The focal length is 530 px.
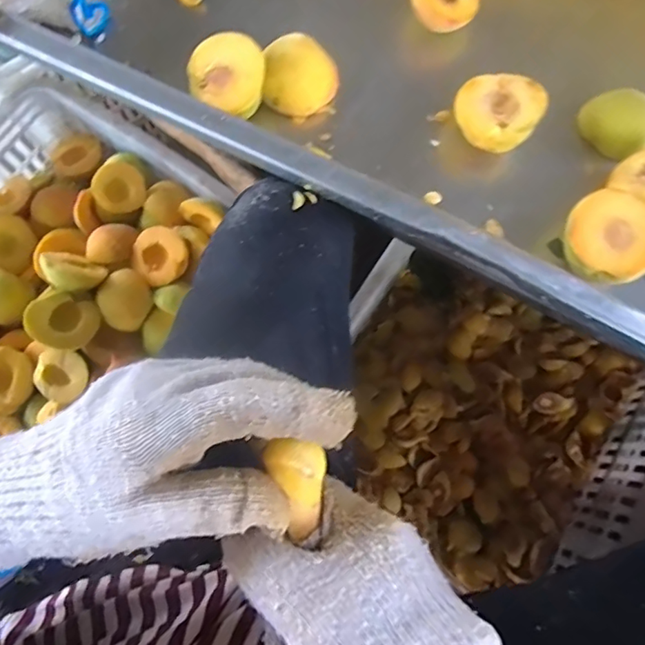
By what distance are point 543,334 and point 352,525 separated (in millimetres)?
512

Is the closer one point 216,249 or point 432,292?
point 216,249

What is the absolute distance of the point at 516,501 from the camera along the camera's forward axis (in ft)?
2.131

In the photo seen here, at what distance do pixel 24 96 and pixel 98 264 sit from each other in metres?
0.222

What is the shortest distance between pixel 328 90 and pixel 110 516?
1.172 ft

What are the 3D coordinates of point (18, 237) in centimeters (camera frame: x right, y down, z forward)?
(-34.2, -9.6, 58.2)

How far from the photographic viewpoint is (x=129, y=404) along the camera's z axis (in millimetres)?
214

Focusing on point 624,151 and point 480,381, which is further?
point 480,381

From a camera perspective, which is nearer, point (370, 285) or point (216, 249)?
point (216, 249)

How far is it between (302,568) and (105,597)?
0.167 m

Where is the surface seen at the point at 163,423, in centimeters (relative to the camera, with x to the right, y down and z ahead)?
(-6.2, 3.9, 20.8)

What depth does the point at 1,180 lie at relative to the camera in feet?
2.024

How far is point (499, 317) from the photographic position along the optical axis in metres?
0.638

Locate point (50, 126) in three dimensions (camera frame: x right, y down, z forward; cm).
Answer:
(-33.7, -24.3, 63.4)

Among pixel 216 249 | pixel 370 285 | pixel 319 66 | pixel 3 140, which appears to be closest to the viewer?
pixel 216 249

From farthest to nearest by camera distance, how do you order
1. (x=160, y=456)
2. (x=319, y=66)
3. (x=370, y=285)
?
1. (x=370, y=285)
2. (x=319, y=66)
3. (x=160, y=456)

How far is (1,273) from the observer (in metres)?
0.573

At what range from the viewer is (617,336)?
0.344 metres

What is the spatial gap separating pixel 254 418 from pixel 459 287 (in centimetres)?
46.7

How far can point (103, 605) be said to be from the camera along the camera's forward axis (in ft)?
1.019

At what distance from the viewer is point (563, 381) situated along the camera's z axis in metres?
0.667

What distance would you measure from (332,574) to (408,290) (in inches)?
17.63

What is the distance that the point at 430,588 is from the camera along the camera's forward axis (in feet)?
0.716
